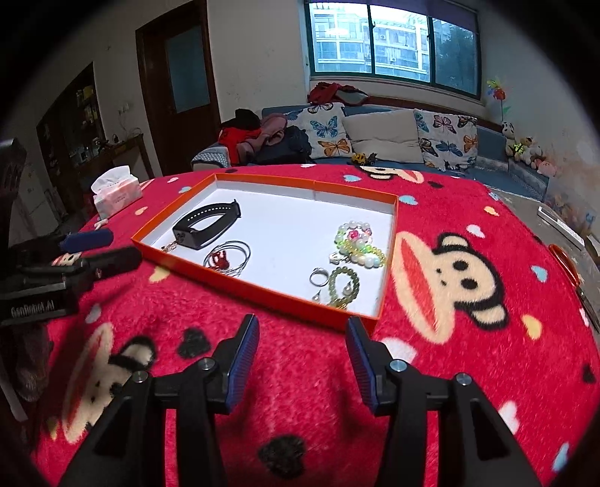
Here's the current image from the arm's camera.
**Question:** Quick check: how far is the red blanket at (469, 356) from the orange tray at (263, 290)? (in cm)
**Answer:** 18.0 centimeters.

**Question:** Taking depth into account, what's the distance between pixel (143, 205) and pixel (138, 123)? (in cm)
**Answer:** 240.4 centimeters.

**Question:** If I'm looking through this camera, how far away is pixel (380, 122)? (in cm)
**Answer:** 142.3 centimeters.

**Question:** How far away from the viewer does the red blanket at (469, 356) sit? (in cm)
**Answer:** 14.0 centimeters.

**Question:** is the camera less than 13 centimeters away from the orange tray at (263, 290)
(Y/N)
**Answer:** N.

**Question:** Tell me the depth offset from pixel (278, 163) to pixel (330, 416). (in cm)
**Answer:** -121.6 centimeters.

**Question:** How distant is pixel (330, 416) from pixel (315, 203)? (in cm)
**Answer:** 26.4 centimeters.

